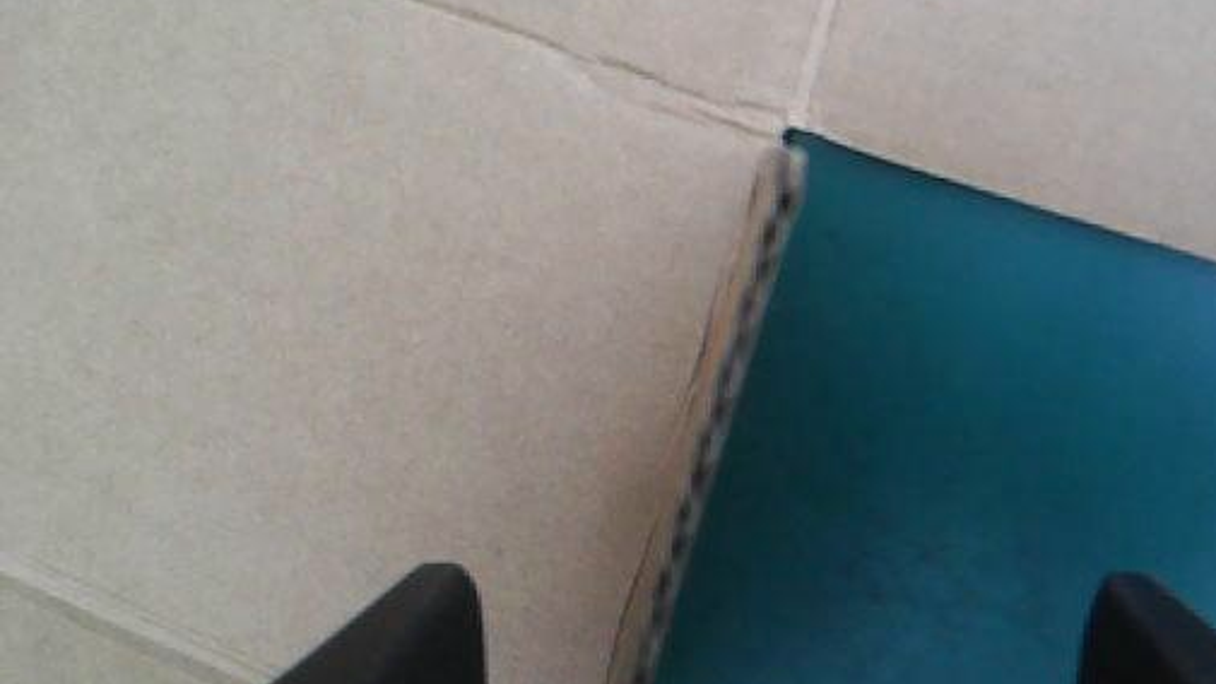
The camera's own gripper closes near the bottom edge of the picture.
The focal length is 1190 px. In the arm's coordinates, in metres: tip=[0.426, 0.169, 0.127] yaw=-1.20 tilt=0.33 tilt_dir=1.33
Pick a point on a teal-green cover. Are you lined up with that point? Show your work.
Teal-green cover: pixel (1010, 444)
Where the gripper would land: (855, 531)
Error right in the picture: about 0.020 m
Error up in the picture: about 0.015 m
Picture right, in the arm's axes = (cos(yaw), sin(yaw)) = (cos(-1.20), sin(-1.20)) = (0.362, -0.932)
Picture up, in the arm's axes = (-sin(yaw), cos(yaw)) = (0.932, 0.362)
Move = error right * picture right + error up * picture up = 0.020 * (0.362, -0.932) + 0.015 * (0.932, 0.362) = (0.021, -0.013) m
Target = tip + move = (0.426, 0.169) + (0.021, -0.013) = (0.447, 0.156) m
Length of the move = sqrt(0.021^2 + (-0.013)^2) = 0.025 m
Lined up (within 0.02 m)? 0.025 >= 0.02, so no
